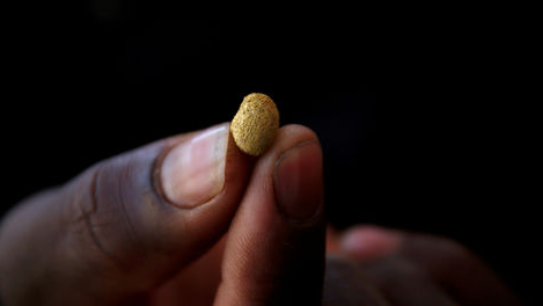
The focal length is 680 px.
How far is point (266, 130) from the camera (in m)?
0.130
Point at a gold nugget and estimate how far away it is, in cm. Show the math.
Pixel: (255, 124)
Edge pixels: (249, 154), (261, 93)
Size in the image = √((261 − 249)² + (154 − 93)²) = 62 px
Real size ≈ 1.2 cm
Distance = focal length × real size / size in the image = 680 × 1.2 / 62 = 13.2 cm
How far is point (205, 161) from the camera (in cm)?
13.5
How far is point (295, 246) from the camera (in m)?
0.129
